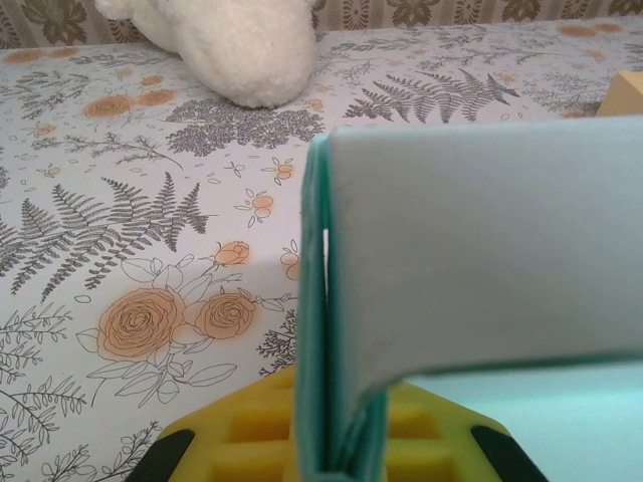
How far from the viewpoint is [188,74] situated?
38.0cm

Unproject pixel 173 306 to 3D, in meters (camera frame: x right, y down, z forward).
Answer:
(-0.075, 0.032, 0.193)

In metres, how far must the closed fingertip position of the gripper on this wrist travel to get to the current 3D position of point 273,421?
0.025

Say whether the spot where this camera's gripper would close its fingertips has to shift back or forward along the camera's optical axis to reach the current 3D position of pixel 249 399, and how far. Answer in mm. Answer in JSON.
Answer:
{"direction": "back", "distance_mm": 20}

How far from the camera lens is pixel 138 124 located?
0.317m

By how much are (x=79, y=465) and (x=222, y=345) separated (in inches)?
2.61

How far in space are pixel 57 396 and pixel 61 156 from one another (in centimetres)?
19.6

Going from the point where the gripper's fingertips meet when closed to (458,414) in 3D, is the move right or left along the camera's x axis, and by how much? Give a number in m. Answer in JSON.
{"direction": "right", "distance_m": 0.021}

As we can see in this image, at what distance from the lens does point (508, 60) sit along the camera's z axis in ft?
1.275

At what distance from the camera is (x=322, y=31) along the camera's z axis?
0.489 meters

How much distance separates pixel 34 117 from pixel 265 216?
245mm

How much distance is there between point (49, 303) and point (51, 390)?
0.163ft

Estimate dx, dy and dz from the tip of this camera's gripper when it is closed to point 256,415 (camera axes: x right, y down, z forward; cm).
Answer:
(-1.4, -0.3, -2.2)

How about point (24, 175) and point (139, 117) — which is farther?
point (139, 117)

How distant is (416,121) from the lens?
1.021 feet

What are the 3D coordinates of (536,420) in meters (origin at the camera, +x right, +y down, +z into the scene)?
(0.069, 0.058, 0.126)

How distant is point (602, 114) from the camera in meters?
0.291

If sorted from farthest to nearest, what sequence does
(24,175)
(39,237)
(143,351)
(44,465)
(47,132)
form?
(47,132)
(24,175)
(39,237)
(143,351)
(44,465)

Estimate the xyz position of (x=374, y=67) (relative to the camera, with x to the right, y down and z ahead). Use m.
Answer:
(0.048, -0.171, 0.383)

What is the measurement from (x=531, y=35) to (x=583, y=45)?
5.3 centimetres

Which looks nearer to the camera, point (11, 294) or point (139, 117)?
point (11, 294)

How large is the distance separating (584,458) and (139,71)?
1.464 ft

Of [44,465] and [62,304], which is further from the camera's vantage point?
[62,304]

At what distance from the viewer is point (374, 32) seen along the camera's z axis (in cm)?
45.0

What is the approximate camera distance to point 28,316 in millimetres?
190

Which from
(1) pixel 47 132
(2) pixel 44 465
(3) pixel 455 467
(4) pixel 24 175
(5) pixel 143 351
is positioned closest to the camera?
(3) pixel 455 467

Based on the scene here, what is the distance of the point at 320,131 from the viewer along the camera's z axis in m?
0.303
